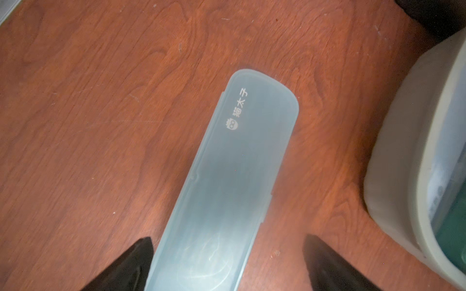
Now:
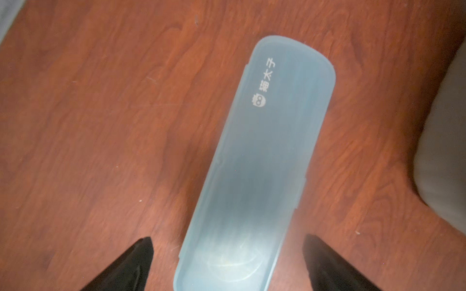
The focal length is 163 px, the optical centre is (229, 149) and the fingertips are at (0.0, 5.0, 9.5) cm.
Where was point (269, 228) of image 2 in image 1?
[237, 241]
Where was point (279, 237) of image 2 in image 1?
[246, 250]
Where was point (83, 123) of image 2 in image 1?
[60, 134]
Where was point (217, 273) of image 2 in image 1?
[185, 284]
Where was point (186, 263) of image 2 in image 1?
[156, 274]
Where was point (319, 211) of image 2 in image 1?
[284, 226]
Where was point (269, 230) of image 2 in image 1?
[237, 242]
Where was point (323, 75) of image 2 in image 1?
[288, 105]
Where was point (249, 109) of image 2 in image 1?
[223, 132]
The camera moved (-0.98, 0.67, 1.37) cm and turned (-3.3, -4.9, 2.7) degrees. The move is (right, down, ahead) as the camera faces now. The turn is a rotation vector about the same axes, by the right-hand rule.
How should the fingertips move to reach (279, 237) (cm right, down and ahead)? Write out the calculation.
Match in image 1: (246, 250)
Lens distortion: small
With the camera's turn undone = (246, 250) rotated by (3.3, 4.9, -2.7) degrees = (264, 237)
Disparity in x = 264 - 279 = -15 px
Pixels from centre = 264 - 229 = 35 px
Depth = (focal length * move right - pixels from centre * move ahead) / disparity = (163 * (-0.98) - 35 * 1.37) / (-15) = (-159.74 - 47.95) / (-15) = -207.69 / (-15) = 13.8 cm
Right of the camera: about 4.3 cm
Down from the camera: about 6.9 cm
Offset = (right, down, depth) - fingertips = (4.3, 6.9, 13.8) - (0.0, 5.0, 9.5) = (4.3, 1.9, 4.3) cm
Between the fingers? no
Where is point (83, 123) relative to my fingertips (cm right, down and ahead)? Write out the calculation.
Match in image 1: (60, 134)
Lens distortion: small
With the camera's turn undone = (60, 134) rotated by (3.3, 4.9, -2.7) degrees = (85, 133)
Disparity in y = 133 - 123 = 10 px
Pixels from centre = 133 - 149 = -16 px
Depth = (focal length * move down - pixels from centre * move ahead) / disparity = (163 * 0.67 - (-16) * 1.37) / 10 = (109.21 - (-21.92)) / 10 = 131.13 / 10 = 13.1 cm
Right of the camera = (x - centre x) * depth / focal length = (83 - 229) * 13.1 / 163 = -11.7 cm
Down from the camera = (y - centre y) * depth / focal length = (123 - 149) * 13.1 / 163 = -2.1 cm
Offset = (right, down, depth) - fingertips = (-11.7, -2.1, 13.1) - (0.0, 5.0, 9.5) = (-11.7, -7.1, 3.6) cm
Between the fingers? no
